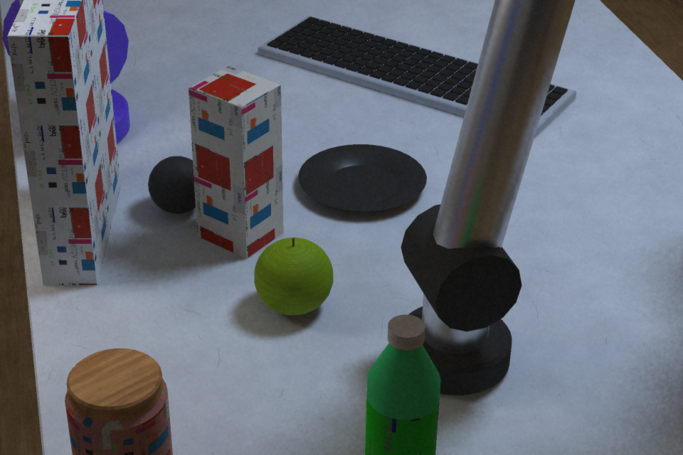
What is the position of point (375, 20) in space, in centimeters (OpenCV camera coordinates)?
(5.1, -31.3, 195.3)

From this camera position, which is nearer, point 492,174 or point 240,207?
point 492,174

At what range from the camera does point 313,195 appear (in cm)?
151.3

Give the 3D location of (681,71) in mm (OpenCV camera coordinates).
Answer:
(1011, -464, 3845)

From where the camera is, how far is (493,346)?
1252mm

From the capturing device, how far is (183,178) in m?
1.463

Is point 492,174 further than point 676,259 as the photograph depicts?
No

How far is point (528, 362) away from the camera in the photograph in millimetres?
1288

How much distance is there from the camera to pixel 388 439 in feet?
3.514

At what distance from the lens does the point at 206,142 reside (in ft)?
4.532

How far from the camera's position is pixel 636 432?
1205 mm

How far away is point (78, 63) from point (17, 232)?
1.901m

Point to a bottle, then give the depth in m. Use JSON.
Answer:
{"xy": [403, 394], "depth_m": 1.045}

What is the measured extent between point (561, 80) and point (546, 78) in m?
0.710

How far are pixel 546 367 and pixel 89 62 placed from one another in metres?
0.560

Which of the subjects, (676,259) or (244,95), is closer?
(244,95)

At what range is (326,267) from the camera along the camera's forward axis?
1.319 meters

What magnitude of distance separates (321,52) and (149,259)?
1.706ft
